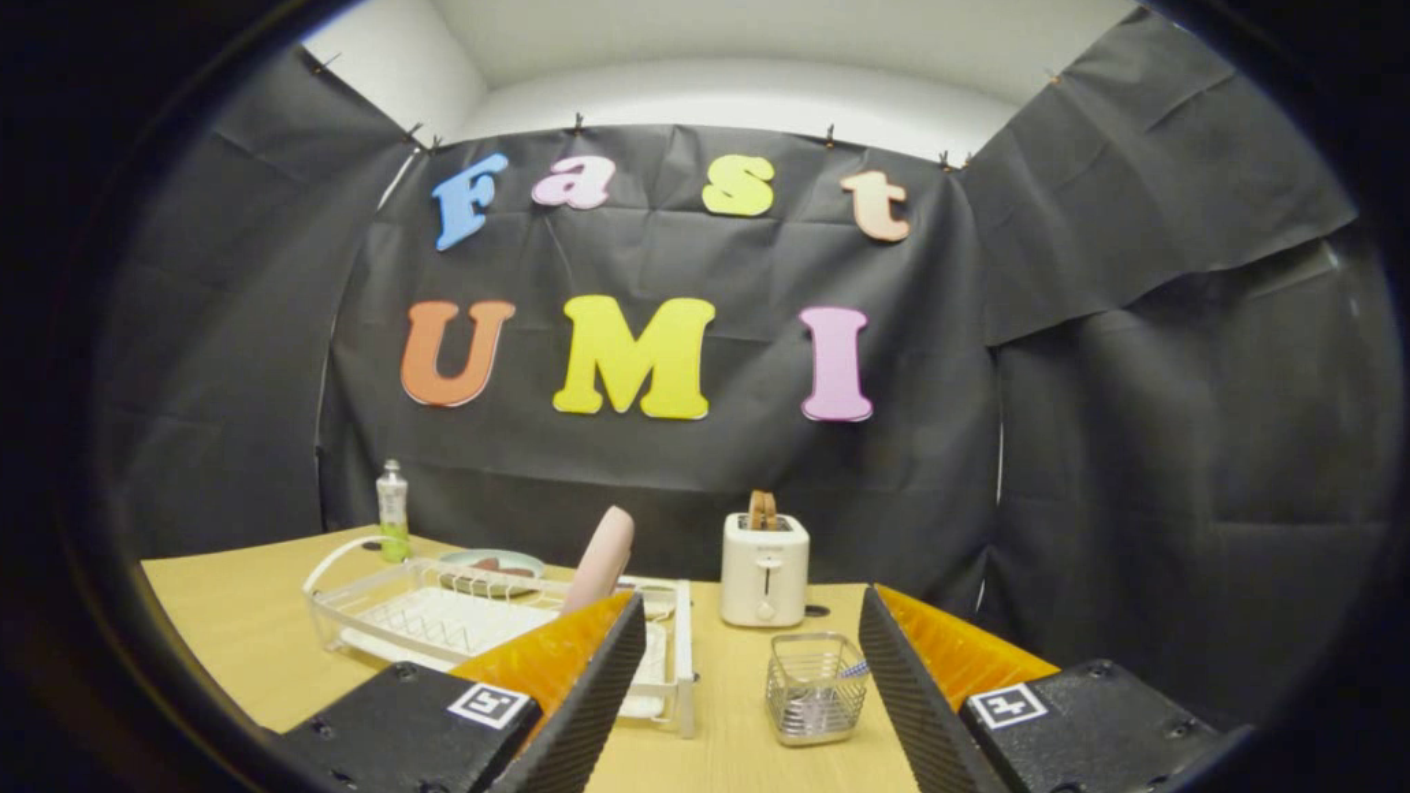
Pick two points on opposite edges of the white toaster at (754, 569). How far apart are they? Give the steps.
True span ~ 11.3 cm
Endpoints: (722, 568), (806, 571)
Span in pixels = sqrt((806 - 722)**2 + (571 - 568)**2) = 84 px
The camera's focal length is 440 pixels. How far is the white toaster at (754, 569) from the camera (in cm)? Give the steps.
Distance from the camera = focal length * true span / span in pixels = 440 * 11.3 / 84 = 59.2 cm
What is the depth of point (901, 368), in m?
1.005
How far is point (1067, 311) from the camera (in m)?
0.727
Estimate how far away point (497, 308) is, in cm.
88.0
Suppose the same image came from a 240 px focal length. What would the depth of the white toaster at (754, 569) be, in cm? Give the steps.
Distance from the camera = focal length * true span / span in pixels = 240 * 11.3 / 84 = 32.3 cm
